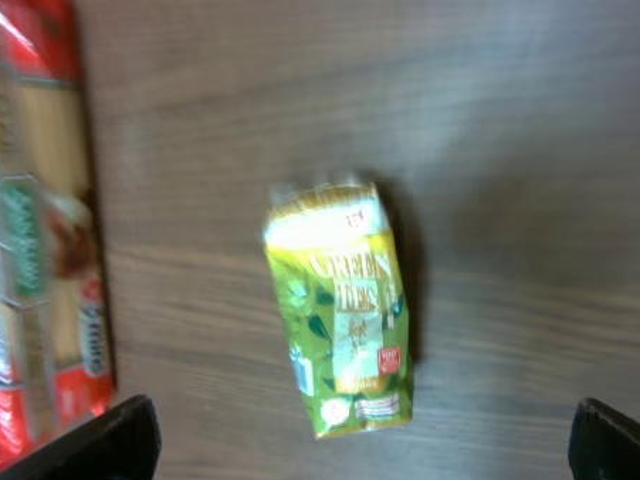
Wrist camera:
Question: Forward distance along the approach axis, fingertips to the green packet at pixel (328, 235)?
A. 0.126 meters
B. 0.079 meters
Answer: A. 0.126 meters

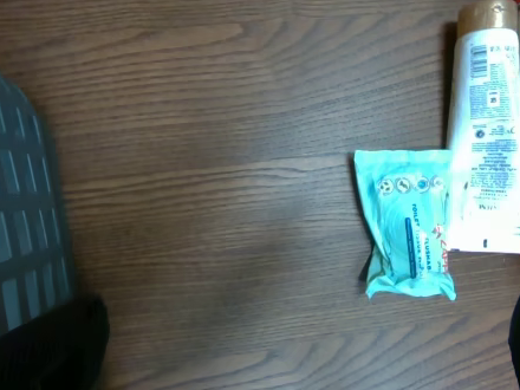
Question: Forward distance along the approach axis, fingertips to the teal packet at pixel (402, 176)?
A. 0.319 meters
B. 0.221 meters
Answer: B. 0.221 meters

